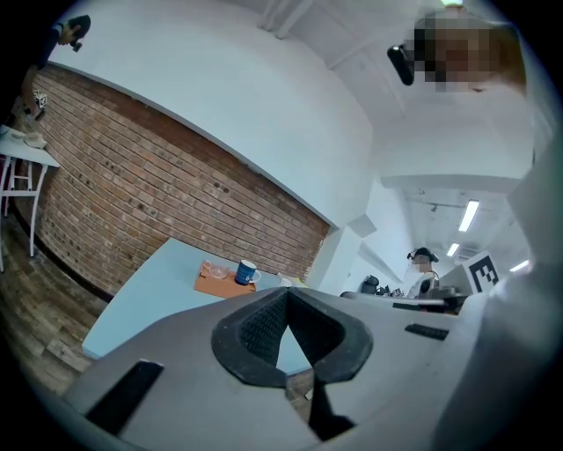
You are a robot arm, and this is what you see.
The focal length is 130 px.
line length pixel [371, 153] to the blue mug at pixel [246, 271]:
1.976 metres
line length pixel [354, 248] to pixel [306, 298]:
1.503 metres
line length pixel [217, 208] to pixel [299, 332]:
0.890 metres
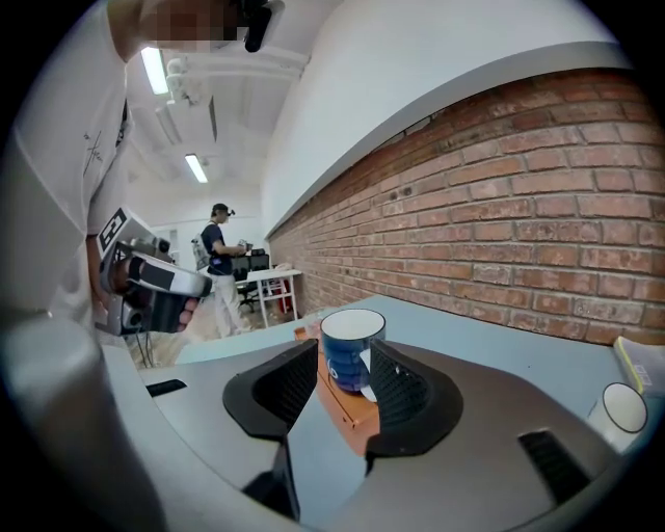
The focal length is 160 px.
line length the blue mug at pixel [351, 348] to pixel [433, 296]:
0.481 metres
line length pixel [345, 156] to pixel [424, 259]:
0.559 metres
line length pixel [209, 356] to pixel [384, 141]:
0.950 metres
